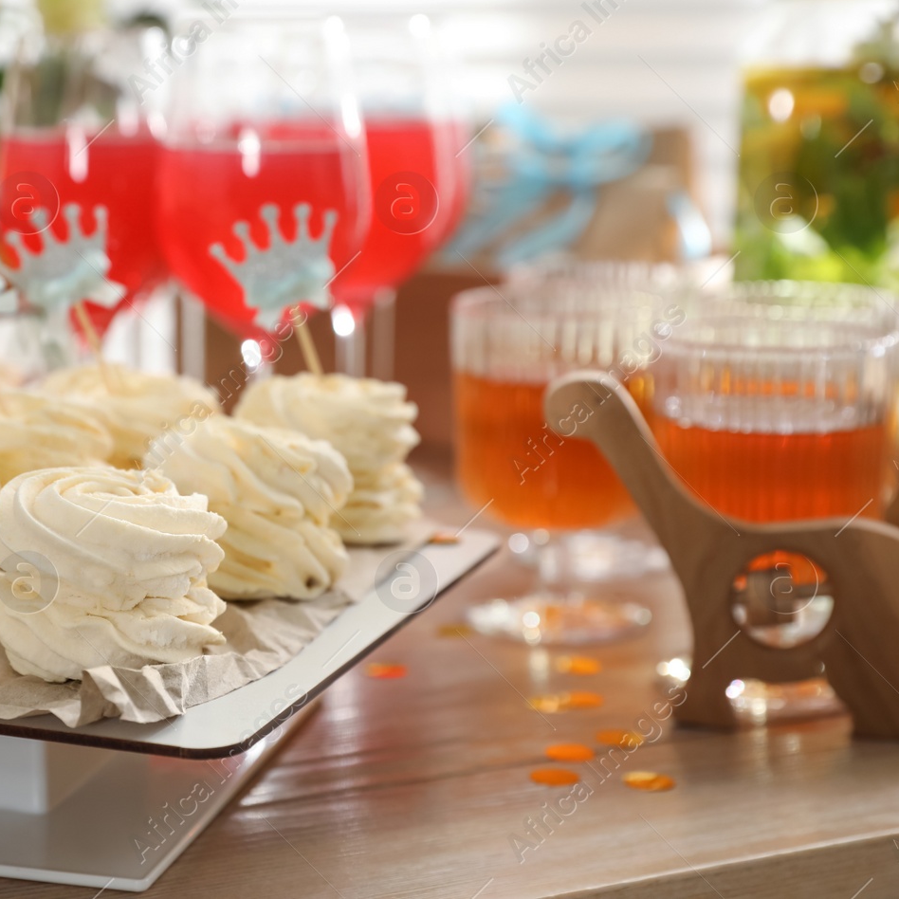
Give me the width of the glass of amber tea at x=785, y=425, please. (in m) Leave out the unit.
0.078
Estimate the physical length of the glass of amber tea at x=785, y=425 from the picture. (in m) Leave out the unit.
0.114
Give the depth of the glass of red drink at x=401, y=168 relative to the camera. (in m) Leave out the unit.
1.008
